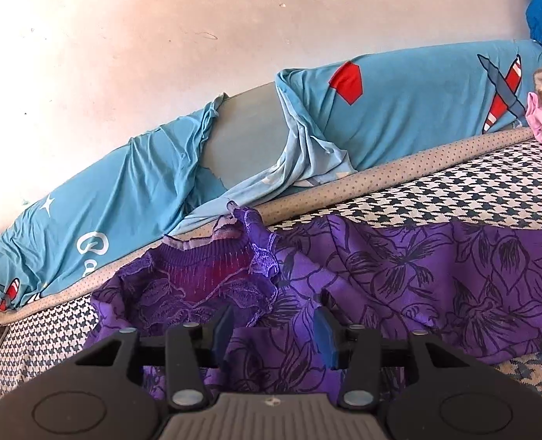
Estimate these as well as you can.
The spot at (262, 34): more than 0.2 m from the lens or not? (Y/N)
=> Y
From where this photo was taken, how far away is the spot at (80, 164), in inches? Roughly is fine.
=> The depth is 19 in.
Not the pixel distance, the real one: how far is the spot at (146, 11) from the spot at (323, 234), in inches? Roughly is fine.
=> Around 18 in.
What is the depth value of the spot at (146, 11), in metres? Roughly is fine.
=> Depth: 0.36 m.
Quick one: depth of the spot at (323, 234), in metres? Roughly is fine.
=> The depth is 0.30 m.
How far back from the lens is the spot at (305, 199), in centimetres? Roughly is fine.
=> 38 cm from the camera.
